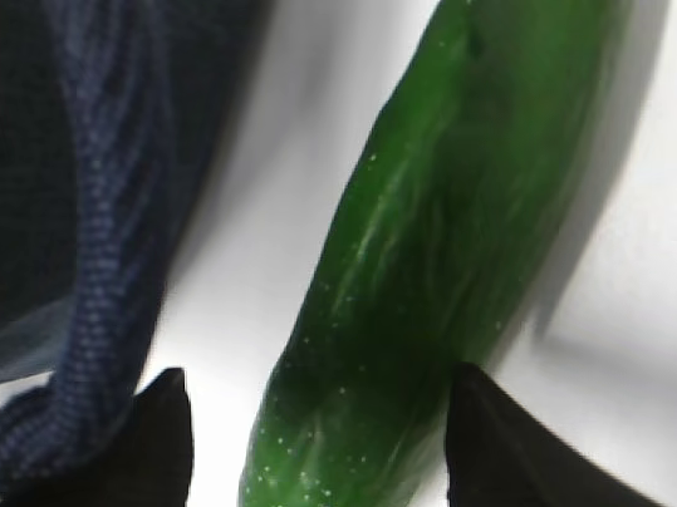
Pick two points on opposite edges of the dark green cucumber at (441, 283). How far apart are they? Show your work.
Physical size: about 4.2 cm
Edges: (329, 233), (511, 315)
Size in pixels = sqrt((511 - 329)^2 + (315 - 233)^2) = 200 px
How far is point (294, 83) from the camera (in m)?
0.18
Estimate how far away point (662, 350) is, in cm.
12.9
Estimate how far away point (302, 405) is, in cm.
13.3
